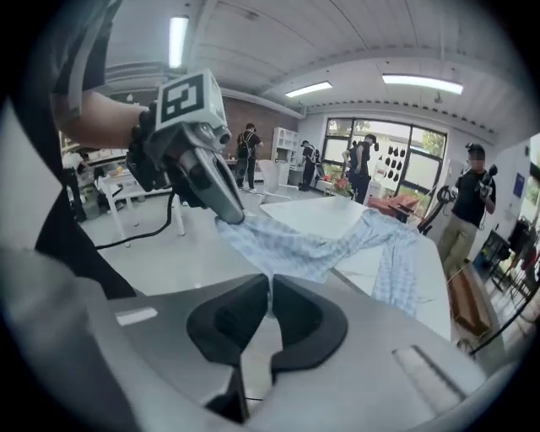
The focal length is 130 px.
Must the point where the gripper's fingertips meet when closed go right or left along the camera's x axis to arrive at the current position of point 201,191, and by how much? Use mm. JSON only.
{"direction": "left", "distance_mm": 73}

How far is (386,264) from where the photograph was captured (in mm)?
259

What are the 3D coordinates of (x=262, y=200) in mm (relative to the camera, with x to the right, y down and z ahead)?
(-117, -132, 1402)

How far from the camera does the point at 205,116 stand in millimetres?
103

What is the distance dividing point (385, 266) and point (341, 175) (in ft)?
13.62

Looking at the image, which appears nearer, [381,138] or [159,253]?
[159,253]

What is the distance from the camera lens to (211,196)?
0.13 meters

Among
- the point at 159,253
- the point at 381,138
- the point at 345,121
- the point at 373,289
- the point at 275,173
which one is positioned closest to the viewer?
the point at 373,289

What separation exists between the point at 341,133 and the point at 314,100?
134.8 cm

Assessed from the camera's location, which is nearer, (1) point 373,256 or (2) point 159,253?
(1) point 373,256

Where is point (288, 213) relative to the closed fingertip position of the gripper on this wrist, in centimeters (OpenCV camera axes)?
(6.7, -5.0, 38.2)

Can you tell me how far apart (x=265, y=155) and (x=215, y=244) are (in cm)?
360.9

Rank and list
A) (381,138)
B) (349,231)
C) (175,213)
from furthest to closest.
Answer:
(381,138) > (175,213) > (349,231)

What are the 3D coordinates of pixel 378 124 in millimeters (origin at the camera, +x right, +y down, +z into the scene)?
(2893, -2422, 2473)

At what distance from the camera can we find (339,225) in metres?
0.45

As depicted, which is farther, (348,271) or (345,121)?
(345,121)

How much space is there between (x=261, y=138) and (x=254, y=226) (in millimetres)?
4330

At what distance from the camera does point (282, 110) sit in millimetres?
3448

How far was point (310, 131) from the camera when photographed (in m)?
3.98

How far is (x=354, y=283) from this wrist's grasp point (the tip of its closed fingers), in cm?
22.9

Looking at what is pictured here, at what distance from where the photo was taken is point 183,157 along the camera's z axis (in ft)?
0.38

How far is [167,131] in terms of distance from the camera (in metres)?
0.09

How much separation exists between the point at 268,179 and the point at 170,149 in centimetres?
133.9

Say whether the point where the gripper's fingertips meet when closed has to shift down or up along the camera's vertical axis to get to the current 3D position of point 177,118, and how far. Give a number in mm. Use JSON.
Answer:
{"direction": "up", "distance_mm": 145}

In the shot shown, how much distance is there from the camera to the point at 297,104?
11.736 feet

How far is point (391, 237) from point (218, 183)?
570 mm

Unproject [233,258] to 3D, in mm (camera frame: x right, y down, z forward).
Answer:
(-394, 456, 1179)
